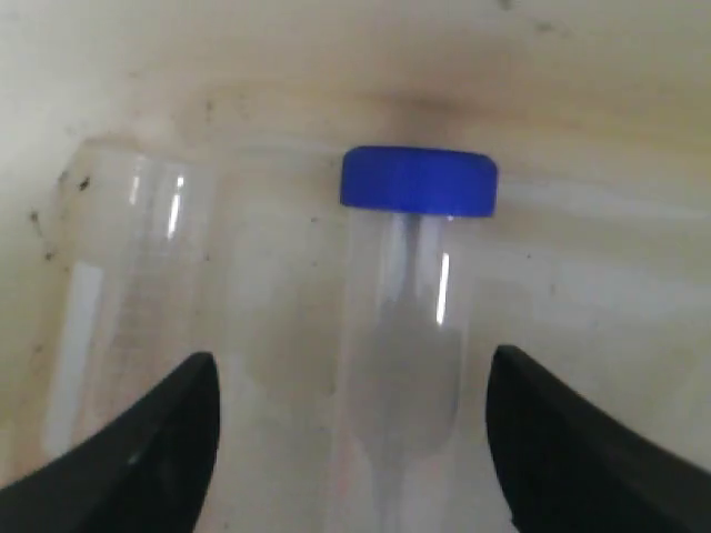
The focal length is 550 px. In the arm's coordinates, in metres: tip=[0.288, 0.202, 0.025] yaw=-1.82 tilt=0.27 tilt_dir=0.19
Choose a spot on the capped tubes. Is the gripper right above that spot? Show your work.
Capped tubes: pixel (406, 334)
Going straight down, the gripper lands at: (360, 354)
Error right in the image ≈ 0.012 m
Error up in the image ≈ 0.006 m
Image right, in the arm's axes = (cos(yaw), sin(yaw)) = (cos(-1.82), sin(-1.82)) = (-0.247, -0.969)
Image up, in the arm's axes = (-sin(yaw), cos(yaw)) = (0.969, -0.247)
Move = error right * image right + error up * image up = 0.012 * (-0.247, -0.969) + 0.006 * (0.969, -0.247) = (0.003, -0.013) m
New position = tip + move = (0.288, 0.202) + (0.003, -0.013) = (0.291, 0.189) m
Length of the move = sqrt(0.003^2 + (-0.013)^2) = 0.013 m
Lined up (within 0.02 m)? 0.013 < 0.02, so yes
